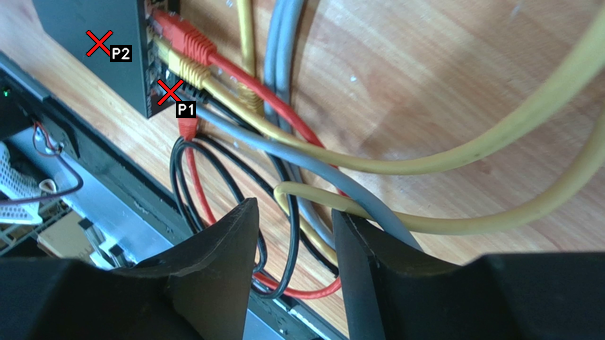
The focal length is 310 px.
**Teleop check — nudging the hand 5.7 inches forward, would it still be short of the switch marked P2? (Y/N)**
N

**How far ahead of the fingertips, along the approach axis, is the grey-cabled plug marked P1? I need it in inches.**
About 2.7 inches along the axis.

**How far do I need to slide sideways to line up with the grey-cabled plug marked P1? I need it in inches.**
Roughly 3.0 inches left.

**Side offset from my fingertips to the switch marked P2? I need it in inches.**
It's 4.6 inches left.

